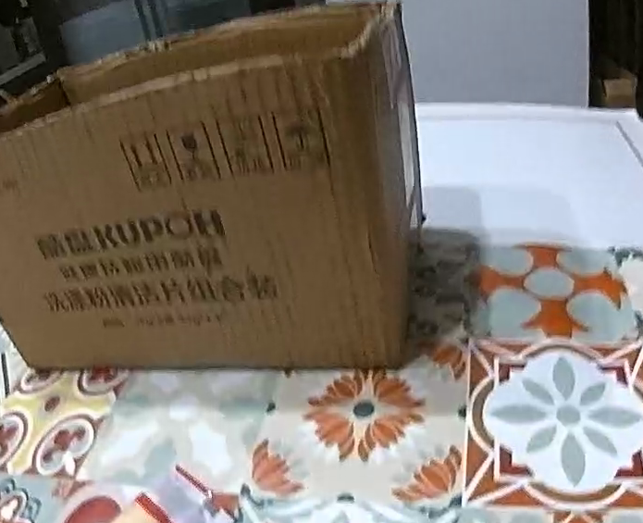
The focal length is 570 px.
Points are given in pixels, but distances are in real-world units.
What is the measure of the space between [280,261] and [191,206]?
43mm

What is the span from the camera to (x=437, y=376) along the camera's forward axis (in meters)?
0.26

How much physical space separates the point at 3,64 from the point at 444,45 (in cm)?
258.0

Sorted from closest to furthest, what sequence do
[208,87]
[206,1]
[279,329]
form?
1. [208,87]
2. [279,329]
3. [206,1]

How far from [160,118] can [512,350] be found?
18.8 cm

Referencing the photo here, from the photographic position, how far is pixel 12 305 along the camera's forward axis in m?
0.29

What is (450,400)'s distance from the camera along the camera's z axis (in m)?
0.24

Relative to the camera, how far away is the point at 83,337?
29.3 centimetres

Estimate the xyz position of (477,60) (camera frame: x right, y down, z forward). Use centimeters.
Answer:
(34.9, -49.3, 126.1)

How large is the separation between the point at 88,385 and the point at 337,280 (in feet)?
0.54

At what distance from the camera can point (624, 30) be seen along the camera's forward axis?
294.3 centimetres

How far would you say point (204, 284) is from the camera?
25.2 cm

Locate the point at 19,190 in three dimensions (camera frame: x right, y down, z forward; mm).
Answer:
(-137, -41, 238)

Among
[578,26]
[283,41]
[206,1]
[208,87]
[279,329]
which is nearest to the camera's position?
[208,87]

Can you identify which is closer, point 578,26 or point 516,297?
point 516,297

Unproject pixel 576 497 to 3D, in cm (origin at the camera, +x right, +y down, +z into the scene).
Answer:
(9.8, 8.5, 18.7)

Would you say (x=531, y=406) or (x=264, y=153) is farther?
(x=531, y=406)

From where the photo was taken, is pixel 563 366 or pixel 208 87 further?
pixel 563 366

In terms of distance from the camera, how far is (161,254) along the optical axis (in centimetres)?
24.5

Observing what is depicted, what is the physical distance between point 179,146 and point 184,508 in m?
0.14

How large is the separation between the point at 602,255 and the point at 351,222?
0.617ft

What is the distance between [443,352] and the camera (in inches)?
10.61

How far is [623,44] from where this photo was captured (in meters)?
2.99
